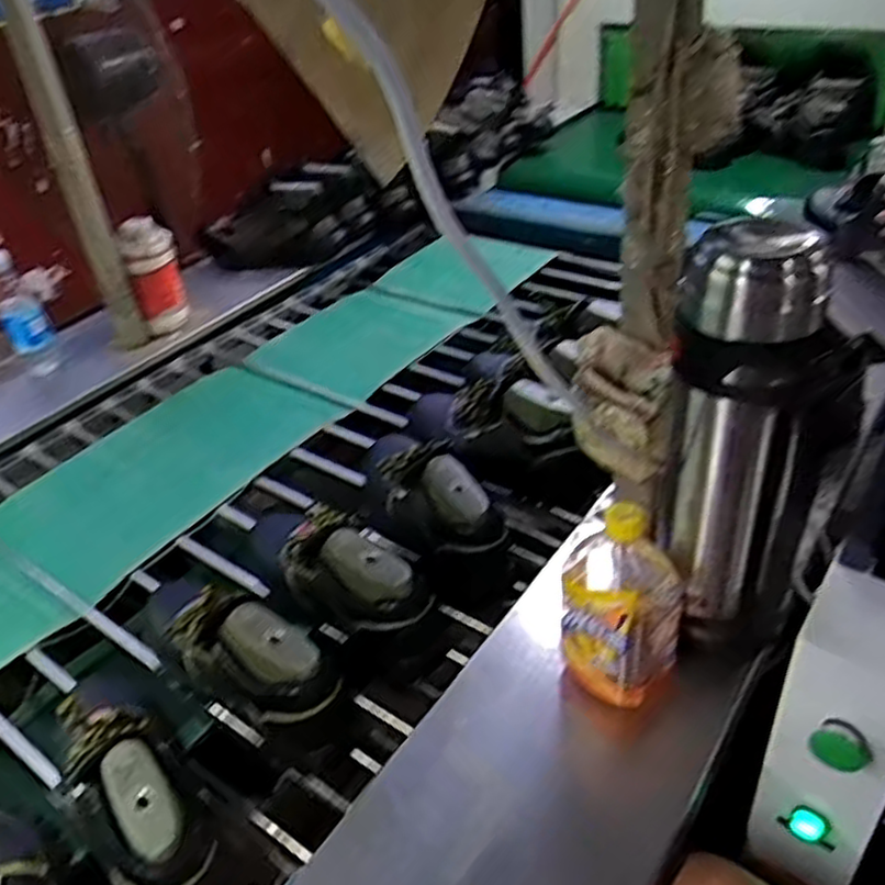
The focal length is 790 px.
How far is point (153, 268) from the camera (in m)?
1.31
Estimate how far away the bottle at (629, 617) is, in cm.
70.0
